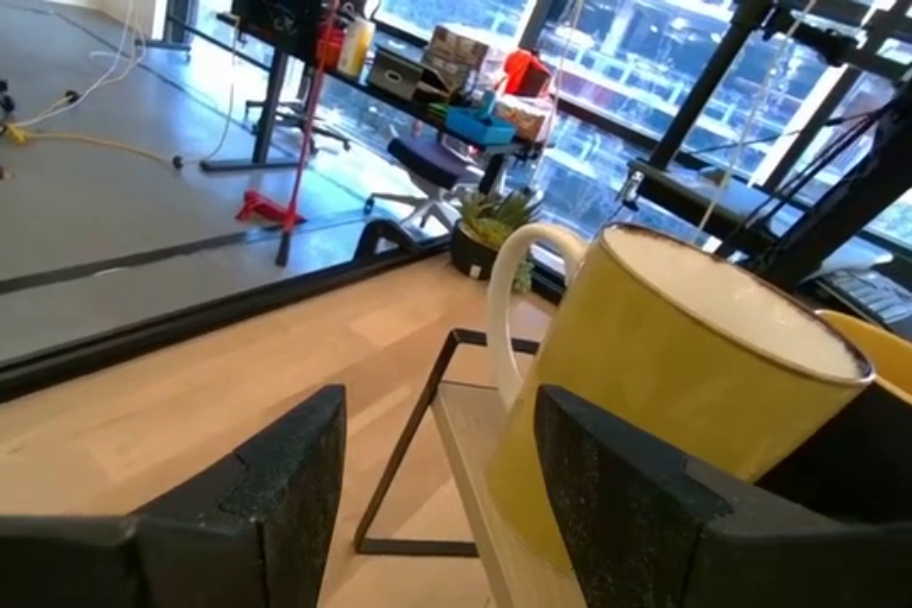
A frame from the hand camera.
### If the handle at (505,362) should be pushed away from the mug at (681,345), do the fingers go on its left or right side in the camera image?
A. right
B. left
A

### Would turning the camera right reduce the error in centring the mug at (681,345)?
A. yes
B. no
A

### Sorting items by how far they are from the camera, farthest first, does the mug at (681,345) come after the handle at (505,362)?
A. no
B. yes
B

